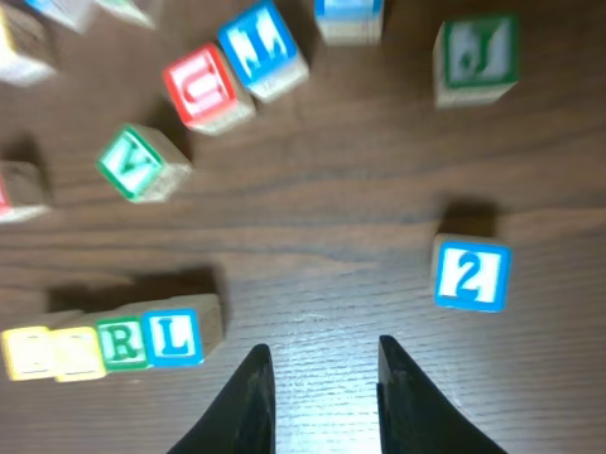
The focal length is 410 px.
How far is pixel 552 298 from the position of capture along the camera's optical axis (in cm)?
20.3

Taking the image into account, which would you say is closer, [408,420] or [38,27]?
[408,420]

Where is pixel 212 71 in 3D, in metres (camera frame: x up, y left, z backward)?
(0.074, 0.043, -0.196)

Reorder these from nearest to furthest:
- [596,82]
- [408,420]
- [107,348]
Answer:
[408,420], [596,82], [107,348]

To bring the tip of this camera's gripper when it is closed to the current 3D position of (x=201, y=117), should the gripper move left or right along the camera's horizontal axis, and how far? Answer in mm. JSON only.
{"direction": "left", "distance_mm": 51}

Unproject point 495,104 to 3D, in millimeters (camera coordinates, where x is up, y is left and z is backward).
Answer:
(61, -96, -199)

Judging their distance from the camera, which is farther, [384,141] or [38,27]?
[38,27]

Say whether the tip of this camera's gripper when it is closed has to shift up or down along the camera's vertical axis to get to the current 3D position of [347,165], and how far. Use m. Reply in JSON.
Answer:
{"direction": "up", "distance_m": 0.067}

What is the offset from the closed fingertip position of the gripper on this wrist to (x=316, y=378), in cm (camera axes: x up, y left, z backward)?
(-5.2, -0.6, -13.8)

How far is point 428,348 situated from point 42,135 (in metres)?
0.261

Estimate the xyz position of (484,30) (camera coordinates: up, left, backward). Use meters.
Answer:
(0.083, -0.077, -0.170)

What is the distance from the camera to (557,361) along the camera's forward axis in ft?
0.672

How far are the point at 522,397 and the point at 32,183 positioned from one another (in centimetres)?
30.3

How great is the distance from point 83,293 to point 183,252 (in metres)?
0.074

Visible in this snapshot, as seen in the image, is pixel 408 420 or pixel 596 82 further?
pixel 596 82

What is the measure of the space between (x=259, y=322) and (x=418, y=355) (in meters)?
0.090

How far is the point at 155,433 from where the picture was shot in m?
0.259

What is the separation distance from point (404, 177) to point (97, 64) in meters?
0.189

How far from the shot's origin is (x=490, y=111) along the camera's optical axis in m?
0.200

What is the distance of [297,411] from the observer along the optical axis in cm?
23.7

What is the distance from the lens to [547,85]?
0.194 m

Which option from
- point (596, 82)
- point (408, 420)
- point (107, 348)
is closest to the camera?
point (408, 420)

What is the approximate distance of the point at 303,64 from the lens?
0.200 metres

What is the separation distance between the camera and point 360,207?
0.218 m

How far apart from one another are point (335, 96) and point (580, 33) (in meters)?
0.120

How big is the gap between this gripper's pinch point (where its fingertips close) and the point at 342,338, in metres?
0.137

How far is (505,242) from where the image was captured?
0.205 m
